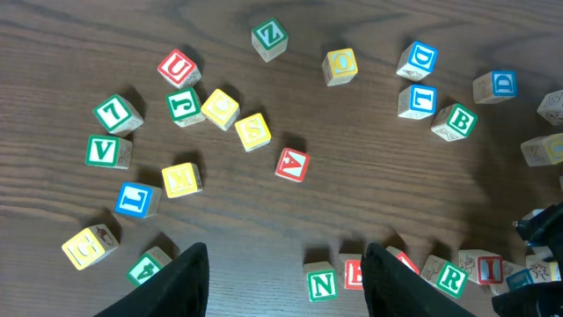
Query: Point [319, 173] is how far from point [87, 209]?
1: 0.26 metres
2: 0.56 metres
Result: 1: 0.26 metres
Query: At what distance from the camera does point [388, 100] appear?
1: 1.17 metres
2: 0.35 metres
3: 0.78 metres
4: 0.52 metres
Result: 2: 0.35 metres
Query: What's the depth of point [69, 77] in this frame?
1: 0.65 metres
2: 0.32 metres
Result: 2: 0.32 metres
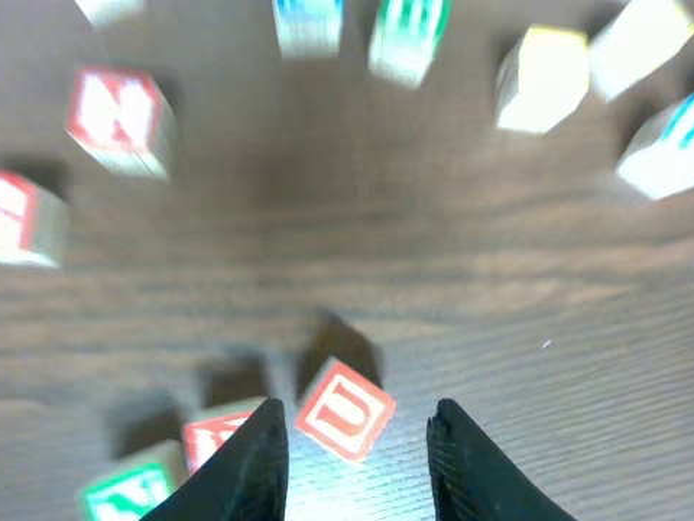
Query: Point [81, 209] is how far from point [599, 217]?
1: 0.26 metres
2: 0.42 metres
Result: 1: 0.26 metres
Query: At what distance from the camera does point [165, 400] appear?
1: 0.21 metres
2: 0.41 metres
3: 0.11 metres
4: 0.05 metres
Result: 1: 0.21 metres
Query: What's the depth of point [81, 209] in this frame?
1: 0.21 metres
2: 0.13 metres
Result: 1: 0.21 metres
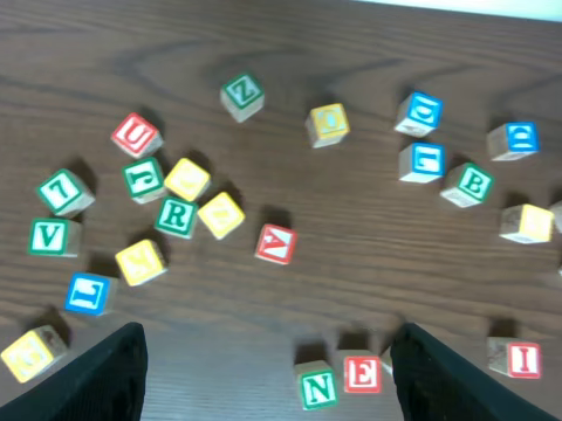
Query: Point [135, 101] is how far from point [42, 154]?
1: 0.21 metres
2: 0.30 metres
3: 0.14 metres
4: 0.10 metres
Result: 4: 0.10 metres
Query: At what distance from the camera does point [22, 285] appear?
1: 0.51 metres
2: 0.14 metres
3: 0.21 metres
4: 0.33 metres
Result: 4: 0.33 metres
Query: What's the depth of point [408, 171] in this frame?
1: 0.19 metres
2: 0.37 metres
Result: 2: 0.37 metres
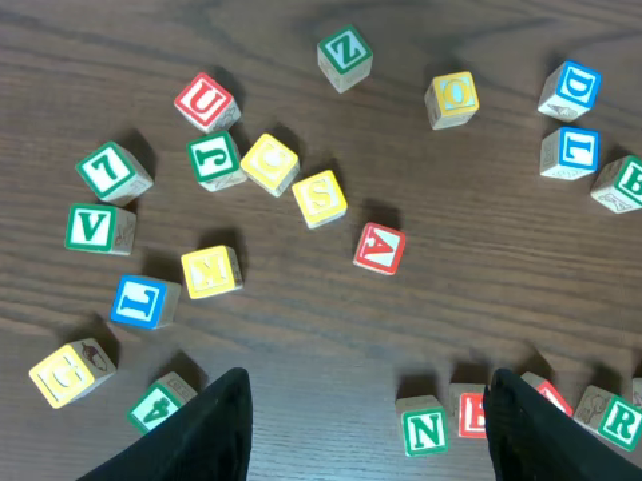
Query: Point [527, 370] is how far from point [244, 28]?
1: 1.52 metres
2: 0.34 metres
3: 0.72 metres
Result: 2: 0.34 metres
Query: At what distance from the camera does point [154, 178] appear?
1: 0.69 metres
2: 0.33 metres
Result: 2: 0.33 metres
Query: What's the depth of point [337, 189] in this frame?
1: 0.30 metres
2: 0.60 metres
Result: 1: 0.30 metres
